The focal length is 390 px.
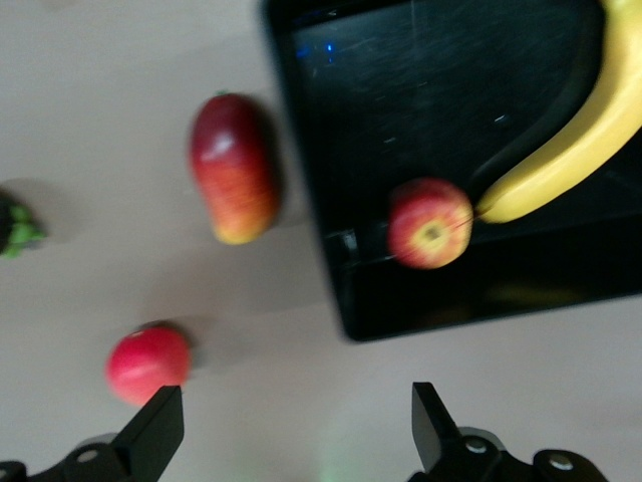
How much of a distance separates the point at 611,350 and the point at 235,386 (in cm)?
43.4

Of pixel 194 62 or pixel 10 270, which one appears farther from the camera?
pixel 10 270

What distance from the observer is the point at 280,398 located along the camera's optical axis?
1.553 ft

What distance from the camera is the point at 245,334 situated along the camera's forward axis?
1.400 ft

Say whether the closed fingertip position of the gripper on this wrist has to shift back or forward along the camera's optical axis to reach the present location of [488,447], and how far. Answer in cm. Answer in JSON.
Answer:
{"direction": "back", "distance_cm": 6.2}

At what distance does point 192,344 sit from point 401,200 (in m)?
0.285

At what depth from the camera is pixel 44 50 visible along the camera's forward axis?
29.6 cm

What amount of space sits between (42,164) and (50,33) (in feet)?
0.354

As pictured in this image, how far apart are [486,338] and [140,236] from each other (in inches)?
14.81

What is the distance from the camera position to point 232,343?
43.3 cm

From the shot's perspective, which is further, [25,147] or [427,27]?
[25,147]

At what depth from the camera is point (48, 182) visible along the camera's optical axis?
1.135ft

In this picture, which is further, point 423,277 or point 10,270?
point 10,270

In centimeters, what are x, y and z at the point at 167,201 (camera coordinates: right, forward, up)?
(-14.4, 35.4, 4.0)

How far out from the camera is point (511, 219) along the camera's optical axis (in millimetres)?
326

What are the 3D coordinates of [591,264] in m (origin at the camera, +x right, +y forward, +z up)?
(0.216, 0.311, -0.016)

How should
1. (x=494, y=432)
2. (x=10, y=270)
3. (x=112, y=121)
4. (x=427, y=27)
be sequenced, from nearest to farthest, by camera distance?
1. (x=427, y=27)
2. (x=112, y=121)
3. (x=10, y=270)
4. (x=494, y=432)

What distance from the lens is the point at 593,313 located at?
41.1 cm

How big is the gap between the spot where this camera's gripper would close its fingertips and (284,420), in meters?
0.367

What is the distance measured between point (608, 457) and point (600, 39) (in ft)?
1.730

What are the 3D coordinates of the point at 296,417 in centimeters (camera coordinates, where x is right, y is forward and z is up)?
(-3.5, 48.9, -21.7)

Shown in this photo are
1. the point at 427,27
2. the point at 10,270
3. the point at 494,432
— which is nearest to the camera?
the point at 427,27

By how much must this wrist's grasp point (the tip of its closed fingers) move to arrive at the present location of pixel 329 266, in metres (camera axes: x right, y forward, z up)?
(0.014, 0.114, 0.047)

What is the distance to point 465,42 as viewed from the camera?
0.957 ft

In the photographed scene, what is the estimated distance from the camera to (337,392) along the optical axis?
1.535 feet

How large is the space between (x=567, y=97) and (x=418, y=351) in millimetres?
285

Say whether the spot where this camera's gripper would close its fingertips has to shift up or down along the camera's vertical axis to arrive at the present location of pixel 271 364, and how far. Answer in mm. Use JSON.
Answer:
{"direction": "down", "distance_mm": 74}
